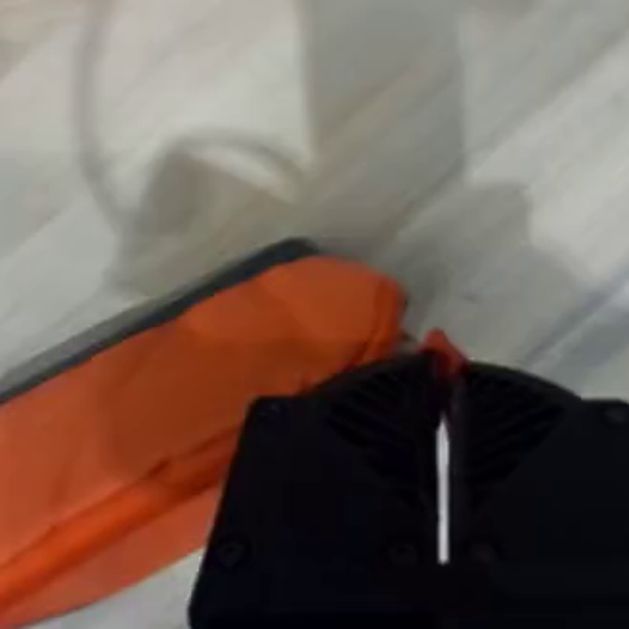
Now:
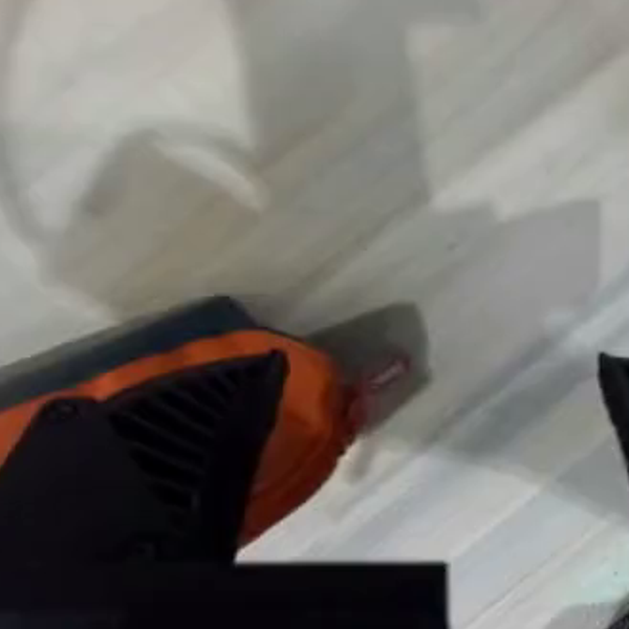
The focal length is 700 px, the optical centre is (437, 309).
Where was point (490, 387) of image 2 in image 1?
[566, 325]
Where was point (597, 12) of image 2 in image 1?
out of view
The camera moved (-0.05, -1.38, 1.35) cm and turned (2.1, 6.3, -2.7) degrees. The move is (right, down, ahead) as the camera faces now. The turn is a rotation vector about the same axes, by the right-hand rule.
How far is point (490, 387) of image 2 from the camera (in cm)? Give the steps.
Same point in image 1: (566, 325)
Lens distortion: small
Without the rotation = (566, 325) rotated by (-2.1, -6.3, 2.7) degrees = (486, 355)
Parallax in y = 355 - 387 = -32 px
Pixels from centre = 355 - 309 = 46 px
Depth = (focal length * move down - pixels from centre * move ahead) / parallax = (700 * (-1.38) - 46 * 1.35) / (-32) = (-966 - 62.1) / (-32) = -1028.1 / (-32) = 32.1 cm
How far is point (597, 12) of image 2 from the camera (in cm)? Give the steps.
Same point in image 1: out of view, so can't triangulate
Depth by eye: about 28.1 cm
